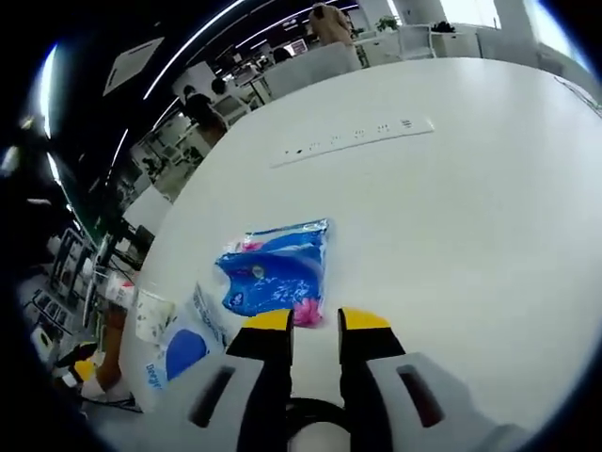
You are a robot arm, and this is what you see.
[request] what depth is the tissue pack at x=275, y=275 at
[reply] Maybe 20.0 cm.
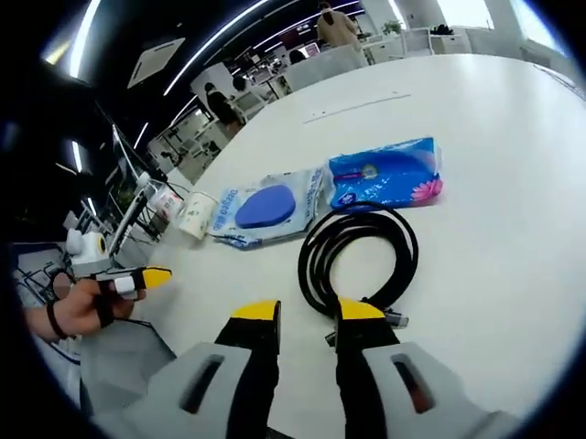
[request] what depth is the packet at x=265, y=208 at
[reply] Maybe 27.4 cm.
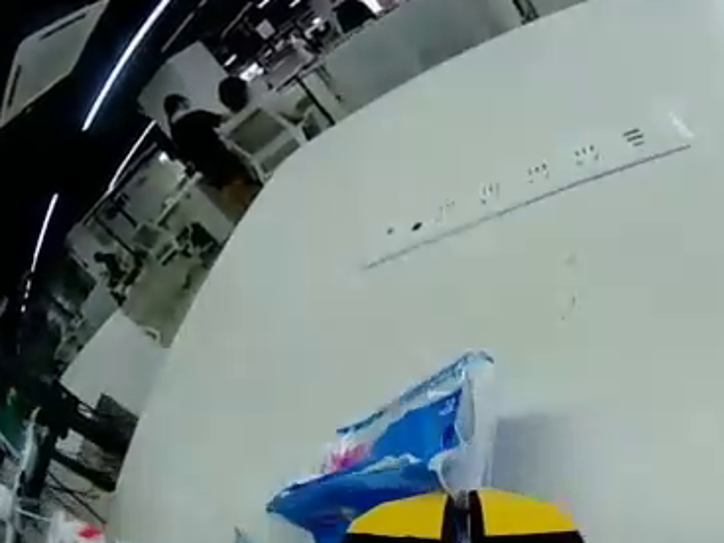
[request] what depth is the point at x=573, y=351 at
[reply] Maybe 19.5 cm.
